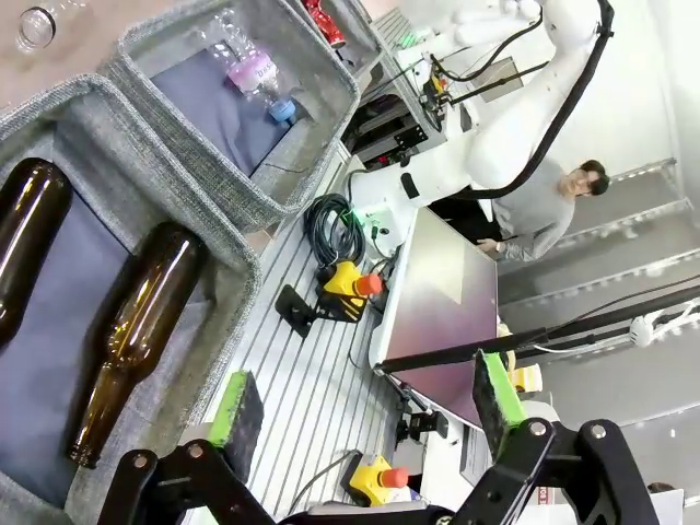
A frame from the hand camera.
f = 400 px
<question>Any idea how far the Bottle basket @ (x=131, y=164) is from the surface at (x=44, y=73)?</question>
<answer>0.14 m</answer>
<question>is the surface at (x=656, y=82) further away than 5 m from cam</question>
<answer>no</answer>
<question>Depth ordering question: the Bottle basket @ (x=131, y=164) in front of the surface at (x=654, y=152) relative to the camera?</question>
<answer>yes</answer>
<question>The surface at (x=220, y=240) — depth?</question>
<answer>0.30 m</answer>
